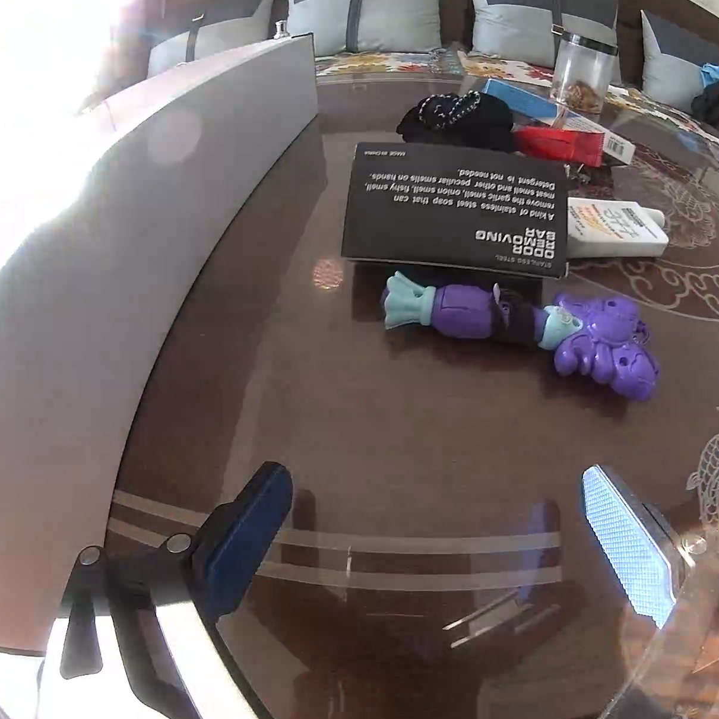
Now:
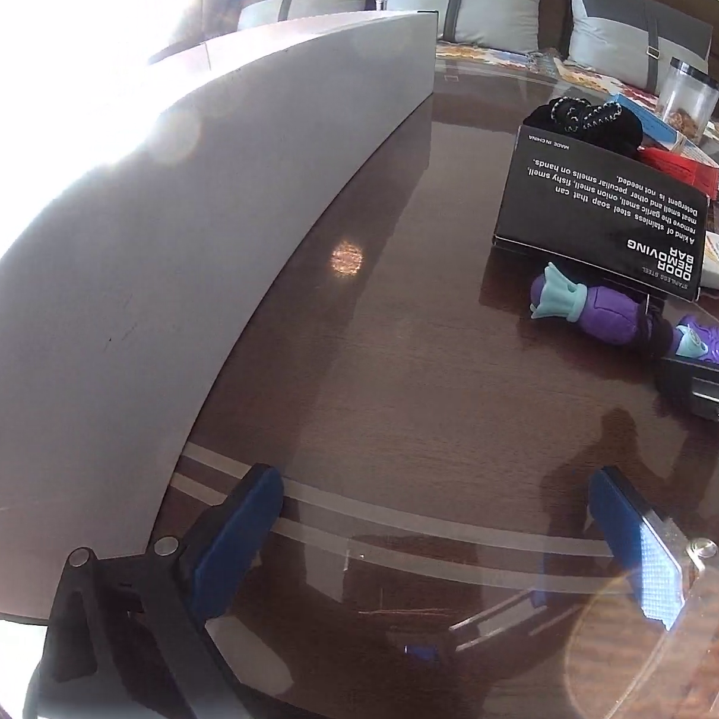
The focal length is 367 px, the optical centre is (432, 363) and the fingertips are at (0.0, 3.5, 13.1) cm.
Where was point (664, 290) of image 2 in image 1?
[525, 273]
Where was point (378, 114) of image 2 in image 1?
[256, 151]
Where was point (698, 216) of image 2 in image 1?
[557, 189]
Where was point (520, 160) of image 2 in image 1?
[358, 177]
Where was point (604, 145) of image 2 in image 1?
[453, 140]
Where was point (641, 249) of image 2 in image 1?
[492, 237]
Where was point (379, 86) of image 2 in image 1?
[251, 123]
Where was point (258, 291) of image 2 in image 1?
[156, 345]
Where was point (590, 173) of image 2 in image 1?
[429, 174]
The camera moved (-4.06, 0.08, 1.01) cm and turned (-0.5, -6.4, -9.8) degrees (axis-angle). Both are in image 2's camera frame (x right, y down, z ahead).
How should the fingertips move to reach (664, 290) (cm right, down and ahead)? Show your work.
Same point in image 1: (525, 273)
Lens distortion: too large to triangulate
Depth by eye ≈ 13.9 cm
Right of the camera ≈ 10.5 cm
Down from the camera ≈ -3.3 cm
From the fingertips = (right, down, depth) − fingertips = (10.5, -3.3, 13.9) − (0.0, 3.5, 13.1) = (10.5, -6.8, 0.8) cm
Would closing now pinch that exact spot? no
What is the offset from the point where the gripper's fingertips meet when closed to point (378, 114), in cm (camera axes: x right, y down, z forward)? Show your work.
Same point in image 1: (256, 151)
Lens distortion: too large to triangulate
Depth by eye ≈ 21.1 cm
Right of the camera ≈ -3.8 cm
Down from the camera ≈ -17.4 cm
From the fingertips = (right, down, depth) − fingertips = (-3.8, -17.4, 21.1) − (0.0, 3.5, 13.1) = (-3.8, -20.9, 8.0) cm
Would closing now pinch that exact spot? no
